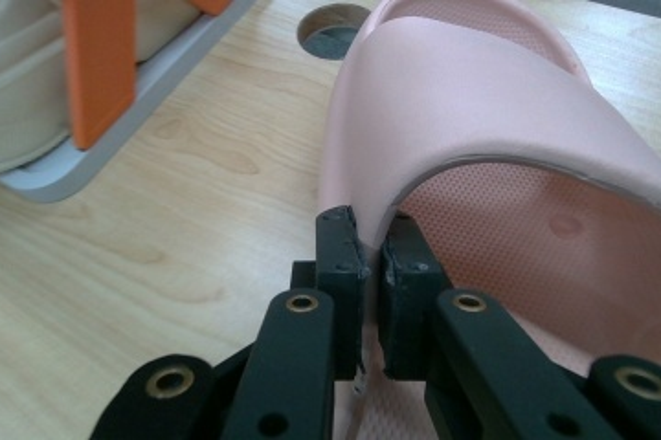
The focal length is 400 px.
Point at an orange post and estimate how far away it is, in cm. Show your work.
Position in the image: (100, 21)
Edges: (68, 75), (134, 75)
Apparent span = 134 - 68 = 66 px
Real span: about 3.0 cm
Depth = focal length * real span / apparent span = 400 * 3.0 / 66 = 18.2 cm
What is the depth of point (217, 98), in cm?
21.9
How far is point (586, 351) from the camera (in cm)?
12.1
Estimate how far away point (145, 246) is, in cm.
18.0
